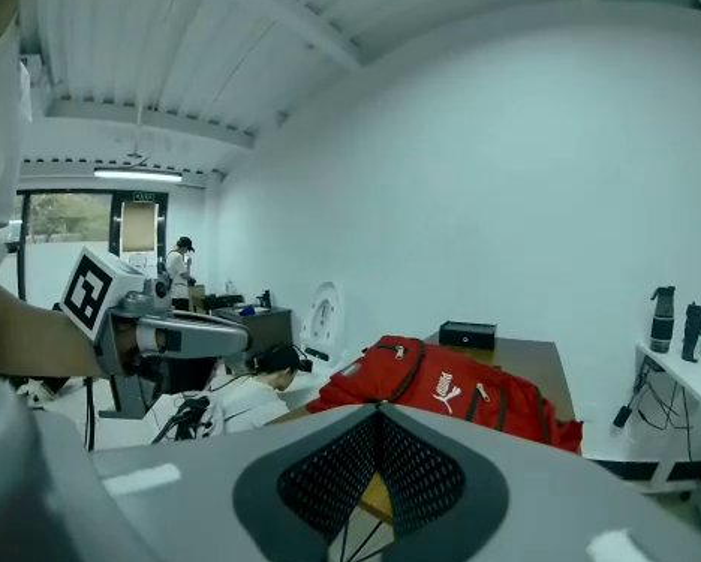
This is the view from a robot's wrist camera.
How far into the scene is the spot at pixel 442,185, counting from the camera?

1.13 m

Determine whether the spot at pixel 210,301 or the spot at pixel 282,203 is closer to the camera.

the spot at pixel 282,203

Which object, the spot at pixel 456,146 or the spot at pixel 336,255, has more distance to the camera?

the spot at pixel 336,255

